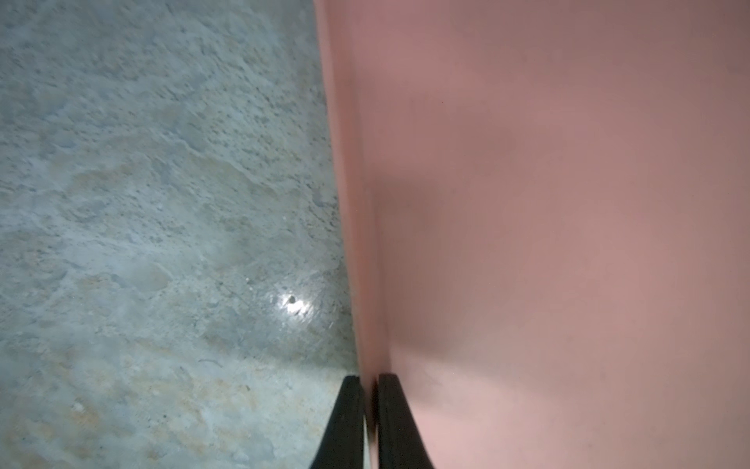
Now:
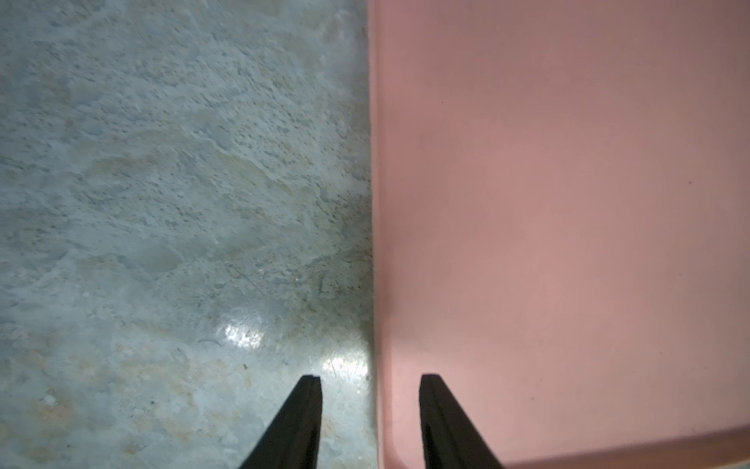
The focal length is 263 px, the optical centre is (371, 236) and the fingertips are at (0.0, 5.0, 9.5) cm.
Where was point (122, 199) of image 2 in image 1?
[105, 216]
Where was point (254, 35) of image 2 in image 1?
[215, 1]
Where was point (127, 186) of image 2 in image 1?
[107, 201]
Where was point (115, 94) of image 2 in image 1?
[78, 98]
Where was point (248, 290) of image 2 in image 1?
[242, 310]
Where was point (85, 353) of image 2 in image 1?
[100, 367]
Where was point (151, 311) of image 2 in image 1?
[150, 330]
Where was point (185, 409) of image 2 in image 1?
[195, 424]
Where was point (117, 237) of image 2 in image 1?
[107, 256]
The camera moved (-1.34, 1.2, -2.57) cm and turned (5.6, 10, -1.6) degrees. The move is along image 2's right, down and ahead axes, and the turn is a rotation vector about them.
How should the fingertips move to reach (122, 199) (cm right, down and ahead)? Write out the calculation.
Match in image 1: (105, 216)
Lens distortion: small
With the camera's turn undone = (105, 216) rotated by (-5.6, -10, 1.6) degrees = (-7, 230)
Disparity in x = -7 - 122 = -129 px
Pixels from centre = -7 - 371 = -378 px
Depth = (focal length × move right - pixels from centre × move ahead) / disparity = (263 × (-1.34) - (-378) × (-2.57)) / (-129) = (-352.42 - 971.46) / (-129) = -1323.88 / (-129) = 10.3 cm
Right of the camera = (x - centre x) × depth / focal length = (122 - 371) × 10.3 / 263 = -9.8 cm
Down from the camera = (y - centre y) × depth / focal length = (199 - 236) × 10.3 / 263 = -1.4 cm
Offset = (right, down, depth) - fingertips = (-9.8, -1.4, 10.3) - (0.0, 5.0, 9.5) = (-9.8, -6.4, 0.8) cm
Is that point where the fingertips would close? no
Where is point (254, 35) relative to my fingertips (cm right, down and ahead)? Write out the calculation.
Match in image 1: (215, 1)
Lens distortion: small
With the camera's turn undone = (215, 1) rotated by (-5.6, -10, 1.6) degrees = (169, 14)
Disparity in x = 169 - 254 = -85 px
Pixels from centre = 169 - 371 = -202 px
Depth = (focal length × move right - pixels from centre × move ahead) / disparity = (263 × (-1.34) - (-202) × (-2.57)) / (-85) = (-352.42 - 519.14) / (-85) = -871.56 / (-85) = 10.3 cm
Right of the camera ≈ -4.5 cm
Down from the camera ≈ -7.4 cm
Offset = (right, down, depth) - fingertips = (-4.5, -7.4, 10.3) - (0.0, 5.0, 9.5) = (-4.5, -12.4, 0.8) cm
Is that point where the fingertips would close? no
